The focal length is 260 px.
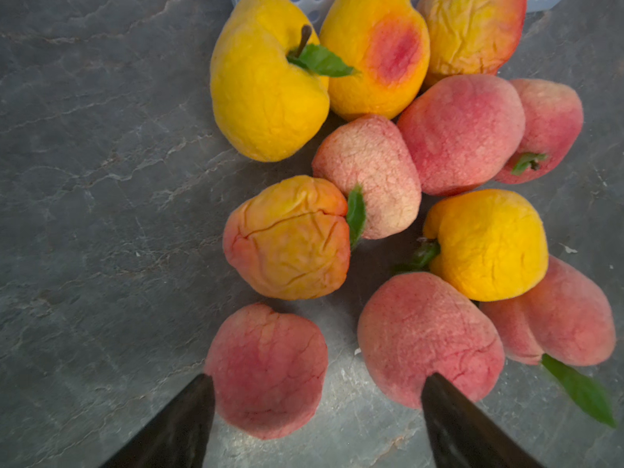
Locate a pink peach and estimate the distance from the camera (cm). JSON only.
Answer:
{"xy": [266, 371], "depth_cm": 11.3}

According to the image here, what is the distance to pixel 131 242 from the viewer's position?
0.157 m

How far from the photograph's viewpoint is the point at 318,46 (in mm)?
130

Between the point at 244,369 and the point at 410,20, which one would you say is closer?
the point at 244,369

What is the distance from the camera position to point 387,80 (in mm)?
146

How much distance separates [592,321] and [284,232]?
17.8cm

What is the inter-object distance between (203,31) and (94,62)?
2.69 inches

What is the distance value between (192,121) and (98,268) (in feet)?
0.327

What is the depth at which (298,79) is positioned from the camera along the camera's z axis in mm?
126

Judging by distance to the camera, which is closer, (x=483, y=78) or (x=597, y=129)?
(x=483, y=78)

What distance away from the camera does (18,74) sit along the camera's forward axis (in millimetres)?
153

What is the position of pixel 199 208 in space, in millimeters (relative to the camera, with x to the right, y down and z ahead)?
(-71, -15, 168)

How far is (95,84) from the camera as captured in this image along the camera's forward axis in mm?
161

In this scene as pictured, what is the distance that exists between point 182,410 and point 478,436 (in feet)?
0.260

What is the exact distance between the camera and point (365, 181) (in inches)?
5.41

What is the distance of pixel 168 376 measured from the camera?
0.154 meters

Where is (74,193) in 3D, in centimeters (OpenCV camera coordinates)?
(-13.6, -2.2, 15.3)

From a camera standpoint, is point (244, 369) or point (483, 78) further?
point (483, 78)
